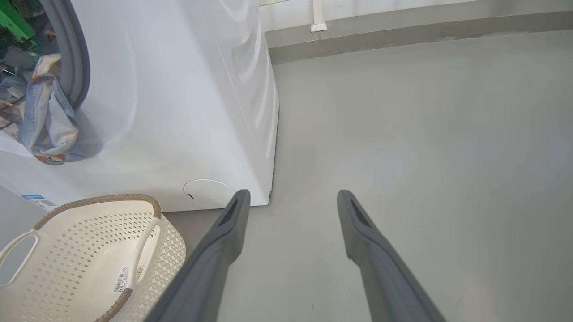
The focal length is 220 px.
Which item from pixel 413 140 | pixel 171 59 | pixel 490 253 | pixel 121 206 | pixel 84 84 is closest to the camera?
pixel 171 59

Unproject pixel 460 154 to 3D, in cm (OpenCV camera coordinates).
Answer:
(36.7, -1.1, 45.5)

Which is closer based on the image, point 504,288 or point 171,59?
point 171,59

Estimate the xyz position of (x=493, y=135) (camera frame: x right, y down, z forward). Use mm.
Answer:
(457, -55, 469)

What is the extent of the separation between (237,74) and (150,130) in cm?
14.3

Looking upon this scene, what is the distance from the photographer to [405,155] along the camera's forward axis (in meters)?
0.481

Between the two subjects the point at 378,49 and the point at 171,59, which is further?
the point at 378,49

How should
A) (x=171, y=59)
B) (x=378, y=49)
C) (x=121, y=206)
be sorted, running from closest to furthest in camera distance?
(x=171, y=59), (x=121, y=206), (x=378, y=49)

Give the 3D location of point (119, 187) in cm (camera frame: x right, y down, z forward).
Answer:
(-31.4, 5.2, 41.1)

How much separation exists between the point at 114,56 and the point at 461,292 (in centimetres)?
54.4

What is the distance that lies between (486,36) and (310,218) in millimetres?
901

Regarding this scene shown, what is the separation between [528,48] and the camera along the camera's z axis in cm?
64.6

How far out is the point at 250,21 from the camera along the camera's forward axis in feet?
1.314

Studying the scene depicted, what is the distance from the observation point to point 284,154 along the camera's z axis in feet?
1.810

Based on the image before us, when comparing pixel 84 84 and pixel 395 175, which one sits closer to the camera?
pixel 84 84

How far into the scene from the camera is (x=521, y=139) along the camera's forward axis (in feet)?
1.462

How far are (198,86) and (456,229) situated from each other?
0.449m

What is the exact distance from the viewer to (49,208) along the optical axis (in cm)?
48.8

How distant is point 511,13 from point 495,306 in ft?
3.185

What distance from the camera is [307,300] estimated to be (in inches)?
13.33

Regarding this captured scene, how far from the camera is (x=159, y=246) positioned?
332mm

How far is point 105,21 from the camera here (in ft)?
0.707

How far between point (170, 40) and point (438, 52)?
0.835m
